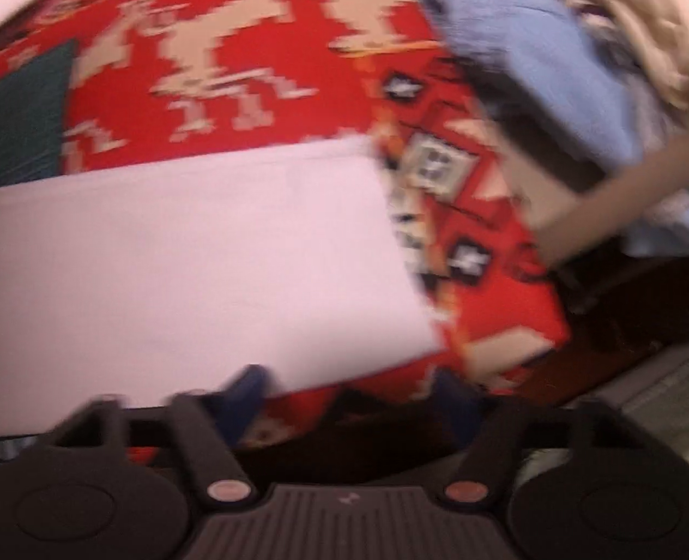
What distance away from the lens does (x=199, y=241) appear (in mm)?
205

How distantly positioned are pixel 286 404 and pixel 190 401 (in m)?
0.10

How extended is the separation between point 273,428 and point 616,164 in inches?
11.25

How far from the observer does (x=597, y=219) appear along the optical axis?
8.12 inches

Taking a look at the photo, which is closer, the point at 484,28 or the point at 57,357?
the point at 57,357

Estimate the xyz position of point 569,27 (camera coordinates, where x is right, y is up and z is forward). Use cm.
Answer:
(17.0, 19.3, 23.1)

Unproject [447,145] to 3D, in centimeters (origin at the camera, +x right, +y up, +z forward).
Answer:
(6.1, 8.0, 22.7)

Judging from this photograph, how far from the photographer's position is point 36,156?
214 mm

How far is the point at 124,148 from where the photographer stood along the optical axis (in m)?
0.22

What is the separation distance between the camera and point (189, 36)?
9.43 inches

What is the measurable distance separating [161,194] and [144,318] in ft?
0.23

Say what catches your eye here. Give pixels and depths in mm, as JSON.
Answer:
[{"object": "red blanket", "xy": [266, 42], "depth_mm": 240}]

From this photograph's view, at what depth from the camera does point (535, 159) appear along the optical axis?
12.03 inches

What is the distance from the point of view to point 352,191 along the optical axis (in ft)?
0.71

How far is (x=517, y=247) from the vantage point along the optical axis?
0.21m

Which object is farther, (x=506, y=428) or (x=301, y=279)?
(x=301, y=279)

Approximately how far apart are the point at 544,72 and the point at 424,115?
0.10 meters

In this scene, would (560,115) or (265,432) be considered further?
(560,115)
